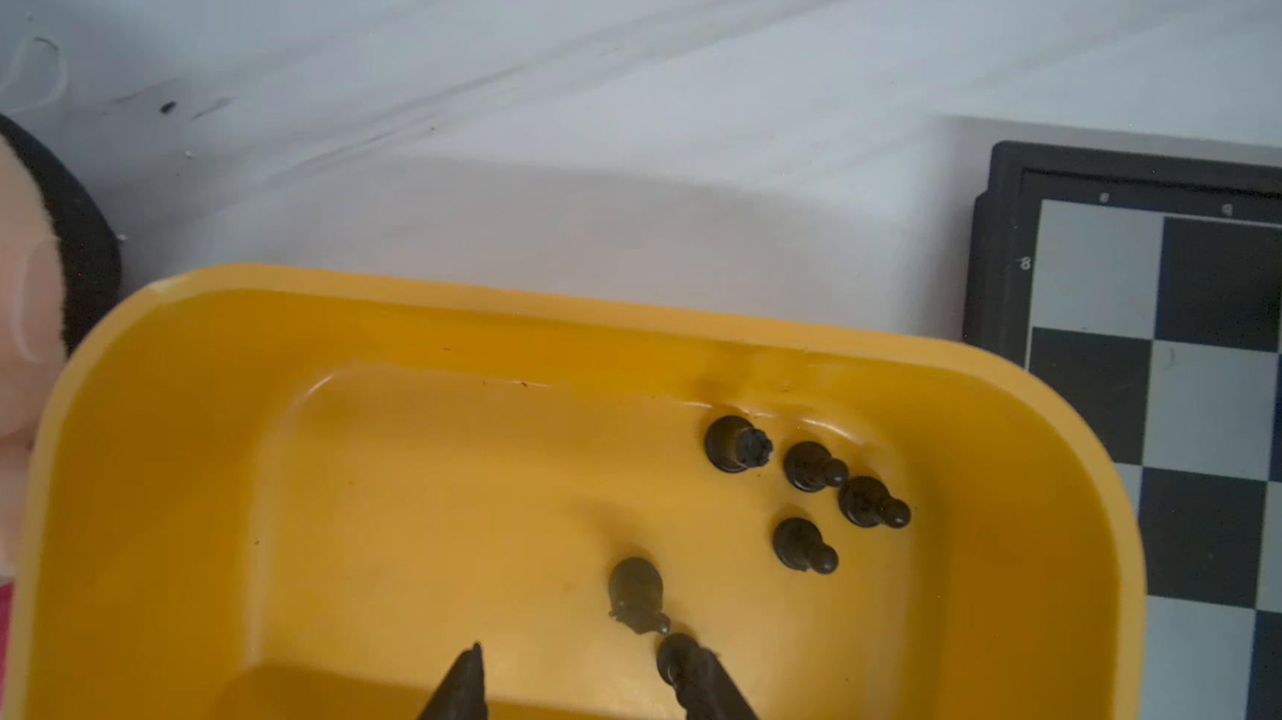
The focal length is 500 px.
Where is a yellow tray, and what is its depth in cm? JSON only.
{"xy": [350, 475], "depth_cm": 17.3}
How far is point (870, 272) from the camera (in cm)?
17.1
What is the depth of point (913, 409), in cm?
13.4
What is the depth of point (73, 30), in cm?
18.2
